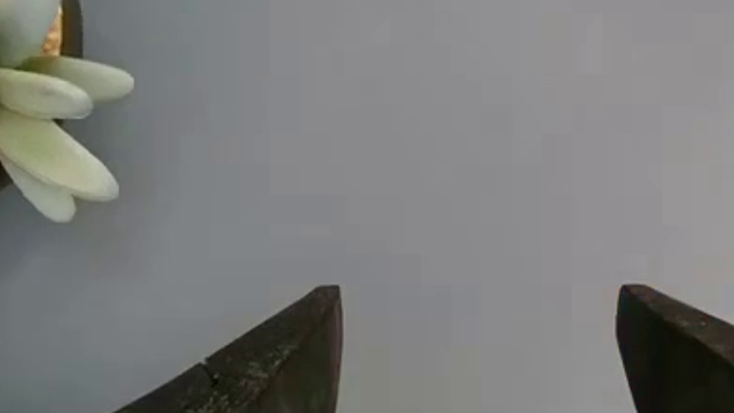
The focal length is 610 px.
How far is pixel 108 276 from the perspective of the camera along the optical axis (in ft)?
0.702

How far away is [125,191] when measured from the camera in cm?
21.5

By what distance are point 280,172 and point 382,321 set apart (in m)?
0.070

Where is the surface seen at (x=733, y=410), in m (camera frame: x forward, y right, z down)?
(0.069, 0.044, 0.024)

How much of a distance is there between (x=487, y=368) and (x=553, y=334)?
0.034 metres

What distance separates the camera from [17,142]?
0.433 feet

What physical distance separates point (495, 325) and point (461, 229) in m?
0.044

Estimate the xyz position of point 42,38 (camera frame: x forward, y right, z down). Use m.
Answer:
(0.131, -0.066, -0.034)

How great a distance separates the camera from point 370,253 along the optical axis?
23.9 centimetres

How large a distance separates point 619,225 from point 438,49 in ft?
0.380

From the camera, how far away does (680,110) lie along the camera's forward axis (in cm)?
28.0

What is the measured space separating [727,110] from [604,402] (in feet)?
0.514

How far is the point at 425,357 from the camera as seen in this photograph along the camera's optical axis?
245 mm

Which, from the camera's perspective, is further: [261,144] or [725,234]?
[725,234]

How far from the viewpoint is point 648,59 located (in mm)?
275

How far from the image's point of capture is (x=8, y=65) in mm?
134

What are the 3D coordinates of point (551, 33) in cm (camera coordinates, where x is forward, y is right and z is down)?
(26.1, 8.1, -7.6)

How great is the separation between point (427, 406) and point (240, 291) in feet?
0.290

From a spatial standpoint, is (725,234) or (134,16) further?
(725,234)

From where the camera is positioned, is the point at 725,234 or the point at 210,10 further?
the point at 725,234

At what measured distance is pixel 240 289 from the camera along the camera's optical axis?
8.89 inches
